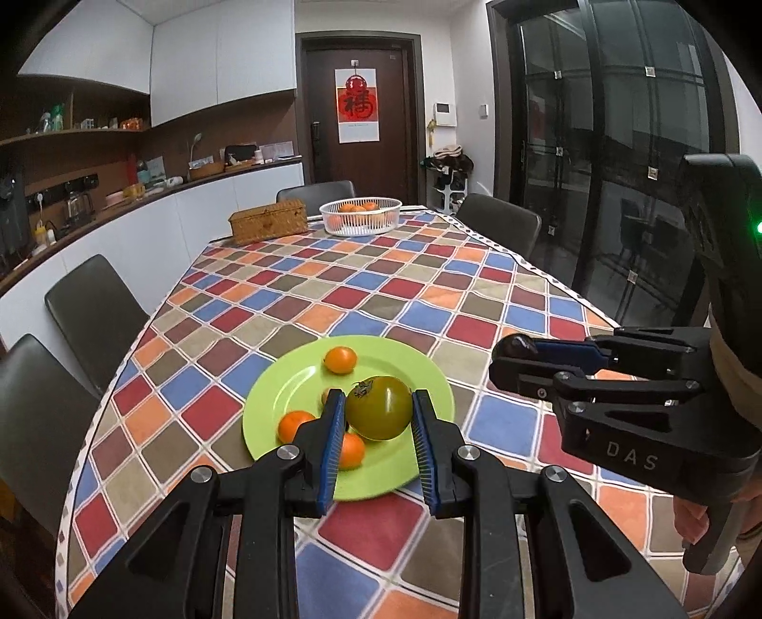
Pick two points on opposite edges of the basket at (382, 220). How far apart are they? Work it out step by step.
Physical size ≈ 23.1 cm
Edges: (323, 218), (399, 215)
Apparent size = √((399 − 323)² + (218 − 215)²) = 76 px
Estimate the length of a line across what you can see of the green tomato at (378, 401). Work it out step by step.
Physical size ≈ 2.5 cm
Edges: (378, 376), (378, 440)
Apparent size = 440 − 376 = 64 px
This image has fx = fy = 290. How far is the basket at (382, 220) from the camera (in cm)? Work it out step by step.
Depth = focal length × physical size ÷ apparent size = 290 × 23.1 ÷ 76 = 88.1 cm
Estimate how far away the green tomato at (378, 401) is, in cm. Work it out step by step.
Depth = focal length × physical size ÷ apparent size = 290 × 2.5 ÷ 64 = 11.3 cm
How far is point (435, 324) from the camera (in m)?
0.434
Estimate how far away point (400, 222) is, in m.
0.933
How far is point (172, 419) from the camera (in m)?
0.286
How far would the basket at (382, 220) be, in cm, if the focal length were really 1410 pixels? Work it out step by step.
Depth = focal length × physical size ÷ apparent size = 1410 × 23.1 ÷ 76 = 428.6 cm
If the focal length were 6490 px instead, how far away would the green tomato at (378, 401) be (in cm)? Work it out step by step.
Depth = focal length × physical size ÷ apparent size = 6490 × 2.5 ÷ 64 = 253.5 cm
